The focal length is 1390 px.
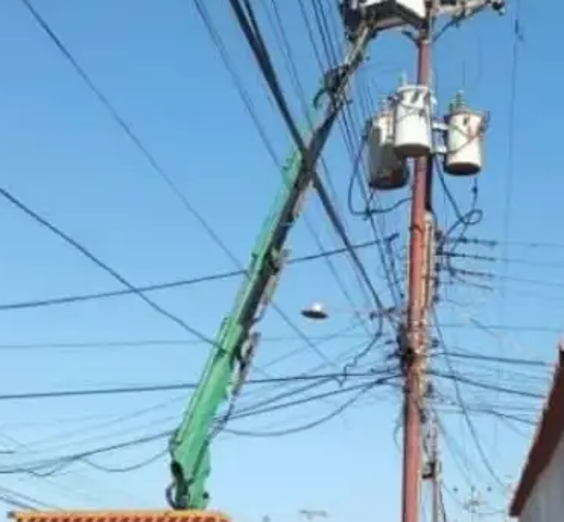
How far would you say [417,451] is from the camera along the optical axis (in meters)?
20.0

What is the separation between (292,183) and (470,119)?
8.42 feet

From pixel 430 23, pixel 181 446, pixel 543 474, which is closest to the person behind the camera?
pixel 543 474

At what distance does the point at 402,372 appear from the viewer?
2152 centimetres

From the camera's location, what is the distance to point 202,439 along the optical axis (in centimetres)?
1718

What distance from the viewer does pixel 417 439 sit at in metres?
20.2

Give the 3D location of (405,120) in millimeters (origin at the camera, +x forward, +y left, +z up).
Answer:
(17507, -1530, 1740)

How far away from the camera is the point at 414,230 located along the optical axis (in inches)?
810

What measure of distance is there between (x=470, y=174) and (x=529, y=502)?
6925 millimetres

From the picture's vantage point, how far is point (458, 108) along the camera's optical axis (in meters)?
19.3

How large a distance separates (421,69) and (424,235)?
8.02 ft

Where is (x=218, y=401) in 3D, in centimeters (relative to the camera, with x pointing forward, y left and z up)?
(1787, 82, -180)

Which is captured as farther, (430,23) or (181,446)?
(430,23)

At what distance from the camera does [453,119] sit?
19.3 m

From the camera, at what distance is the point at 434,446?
33.4 m

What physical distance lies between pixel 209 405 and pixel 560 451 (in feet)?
28.3

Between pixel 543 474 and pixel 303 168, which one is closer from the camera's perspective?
pixel 543 474

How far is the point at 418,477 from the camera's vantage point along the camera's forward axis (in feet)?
65.1

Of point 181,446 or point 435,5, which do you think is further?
point 435,5

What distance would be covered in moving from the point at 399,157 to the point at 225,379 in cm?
365

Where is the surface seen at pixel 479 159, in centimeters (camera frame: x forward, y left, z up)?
(1914, -268, 138)

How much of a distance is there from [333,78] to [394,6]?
6.41ft

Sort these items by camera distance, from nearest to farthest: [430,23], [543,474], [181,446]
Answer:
[543,474] < [181,446] < [430,23]
